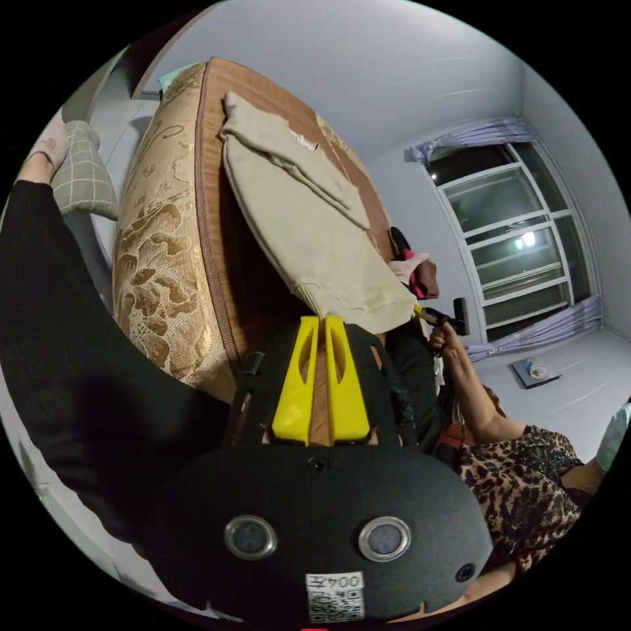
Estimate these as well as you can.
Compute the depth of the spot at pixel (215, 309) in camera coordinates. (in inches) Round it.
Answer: About 8 inches
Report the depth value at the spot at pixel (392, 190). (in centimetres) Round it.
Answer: About 201 centimetres
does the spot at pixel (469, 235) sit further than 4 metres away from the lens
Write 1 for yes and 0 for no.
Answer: 0
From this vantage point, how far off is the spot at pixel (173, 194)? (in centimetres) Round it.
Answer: About 19 centimetres
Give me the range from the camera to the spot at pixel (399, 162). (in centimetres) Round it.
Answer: About 186 centimetres
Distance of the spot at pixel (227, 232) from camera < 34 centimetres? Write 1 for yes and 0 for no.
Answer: 1
